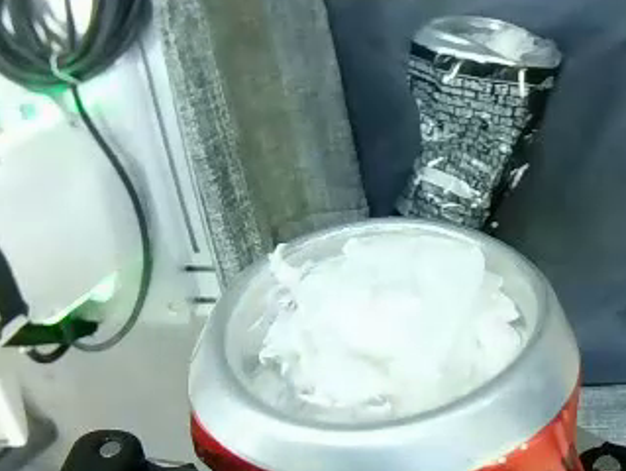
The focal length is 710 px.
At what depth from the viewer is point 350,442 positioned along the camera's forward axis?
9.8 centimetres

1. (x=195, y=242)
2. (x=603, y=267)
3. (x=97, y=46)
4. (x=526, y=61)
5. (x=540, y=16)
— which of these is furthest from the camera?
(x=195, y=242)

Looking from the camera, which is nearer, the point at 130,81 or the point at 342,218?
the point at 342,218

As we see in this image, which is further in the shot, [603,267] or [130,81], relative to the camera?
[130,81]

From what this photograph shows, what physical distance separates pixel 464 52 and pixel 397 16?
5.9 centimetres

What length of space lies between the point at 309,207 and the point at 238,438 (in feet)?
0.768

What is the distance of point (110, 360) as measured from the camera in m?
0.707

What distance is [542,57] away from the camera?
9.32 inches

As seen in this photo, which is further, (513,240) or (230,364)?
(513,240)

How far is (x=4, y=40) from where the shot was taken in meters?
0.529

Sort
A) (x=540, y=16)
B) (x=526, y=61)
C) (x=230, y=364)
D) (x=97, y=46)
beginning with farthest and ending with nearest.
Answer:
(x=97, y=46), (x=540, y=16), (x=526, y=61), (x=230, y=364)

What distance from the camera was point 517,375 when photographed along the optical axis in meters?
0.100

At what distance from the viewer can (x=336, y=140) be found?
322mm

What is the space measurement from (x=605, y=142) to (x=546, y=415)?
21.2 cm

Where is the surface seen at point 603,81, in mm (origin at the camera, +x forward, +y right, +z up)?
(270, 118, 63)

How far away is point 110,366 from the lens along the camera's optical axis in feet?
2.366

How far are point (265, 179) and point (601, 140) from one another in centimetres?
14.5

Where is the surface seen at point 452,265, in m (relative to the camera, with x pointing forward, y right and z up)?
(0.116, 0.023, -0.005)

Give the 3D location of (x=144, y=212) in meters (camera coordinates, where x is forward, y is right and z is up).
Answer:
(0.581, -0.140, 0.018)

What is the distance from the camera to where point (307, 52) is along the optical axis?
30.8 centimetres

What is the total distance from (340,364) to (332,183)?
8.92 inches

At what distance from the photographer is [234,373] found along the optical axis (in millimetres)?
112
